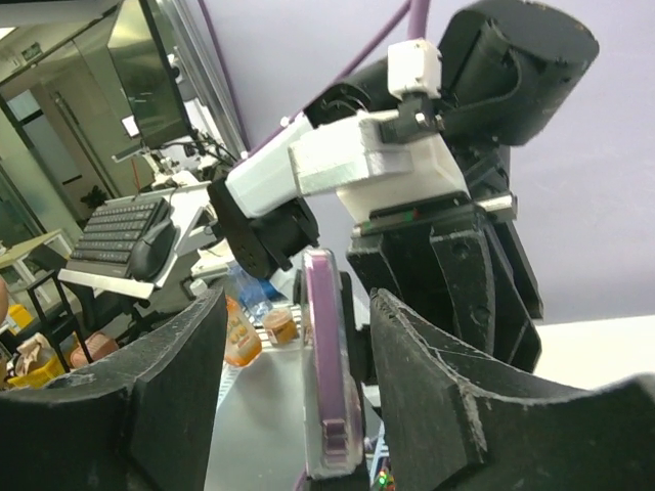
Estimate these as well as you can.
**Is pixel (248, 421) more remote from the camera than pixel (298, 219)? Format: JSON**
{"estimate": true}

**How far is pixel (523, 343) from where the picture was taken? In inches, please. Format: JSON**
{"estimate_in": 8.9}

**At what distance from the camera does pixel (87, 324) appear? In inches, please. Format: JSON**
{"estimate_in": 106.3}

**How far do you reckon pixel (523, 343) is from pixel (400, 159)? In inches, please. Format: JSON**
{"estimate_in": 4.6}

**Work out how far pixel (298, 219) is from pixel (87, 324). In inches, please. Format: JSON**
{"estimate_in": 106.3}

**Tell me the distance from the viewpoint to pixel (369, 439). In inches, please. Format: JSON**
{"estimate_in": 25.2}

